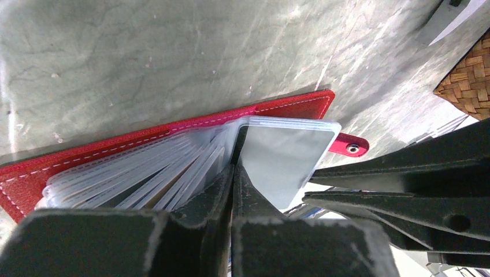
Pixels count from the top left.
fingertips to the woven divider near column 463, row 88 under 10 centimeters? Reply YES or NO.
NO
